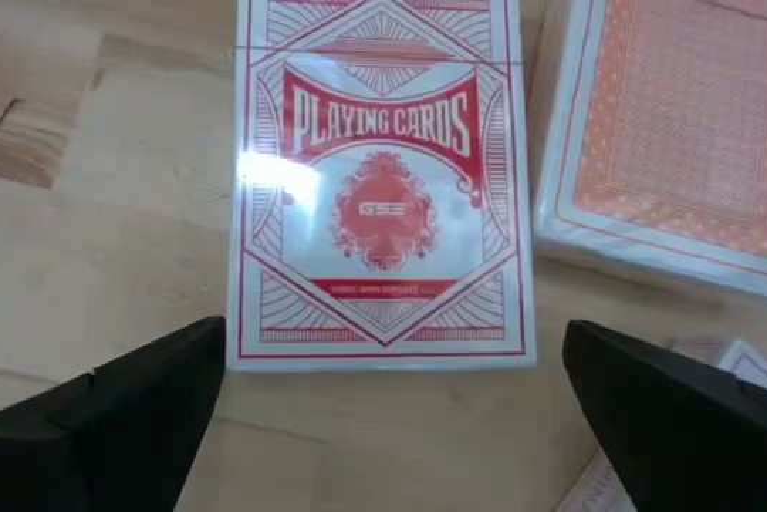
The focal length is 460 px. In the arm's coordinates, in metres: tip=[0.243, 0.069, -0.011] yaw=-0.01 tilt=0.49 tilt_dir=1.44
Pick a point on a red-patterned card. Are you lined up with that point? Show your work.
Red-patterned card: pixel (381, 283)
Going straight down, the gripper lands at: (402, 337)
Gap right in the picture ≈ -0.006 m
Gap up in the picture ≈ 0.012 m
Picture right, in the arm's axes = (cos(yaw), sin(yaw)) = (cos(-0.01), sin(-0.01)) = (1.000, -0.010)
Picture up, in the arm's axes = (-sin(yaw), cos(yaw)) = (0.010, 1.000)
Move = gap right · picture right + gap up · picture up = -0.006 · (1.000, -0.010) + 0.012 · (0.010, 1.000) = (-0.006, 0.012) m
Goal = tip + move = (0.243, 0.069) + (-0.006, 0.012) = (0.237, 0.081) m
Length of the move = √((-0.006)² + 0.012²) = 0.013 m
Lined up (within 0.02 m)? 0.013 < 0.02, so yes
